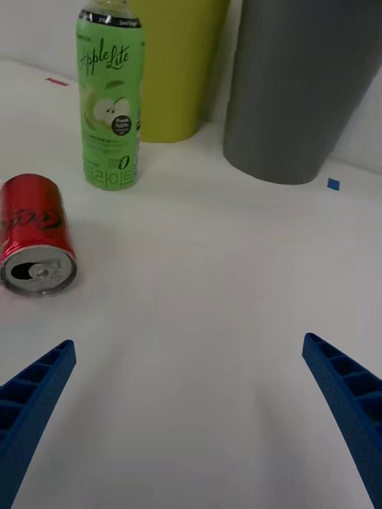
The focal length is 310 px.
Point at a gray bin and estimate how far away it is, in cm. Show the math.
Location: (298, 87)
Endpoints: (232, 77), (363, 97)
Size in pixels = sqrt((363 - 232)**2 + (97 - 77)**2) = 133 px
Real size ~ 16.8 cm
Depth = focal length * real size / size in pixels = 310 * 16.8 / 133 = 39.2 cm
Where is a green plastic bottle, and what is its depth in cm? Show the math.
Location: (111, 102)
Endpoints: (79, 95), (140, 95)
Size in pixels = 140 - 79 = 61 px
Real size ~ 5.9 cm
Depth = focal length * real size / size in pixels = 310 * 5.9 / 61 = 30.0 cm
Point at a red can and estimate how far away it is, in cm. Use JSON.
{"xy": [36, 235], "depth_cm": 21.8}
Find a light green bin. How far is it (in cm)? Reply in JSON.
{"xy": [171, 71], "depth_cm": 41.6}
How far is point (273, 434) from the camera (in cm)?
19.7
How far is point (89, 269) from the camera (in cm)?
27.3
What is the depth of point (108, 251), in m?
0.293
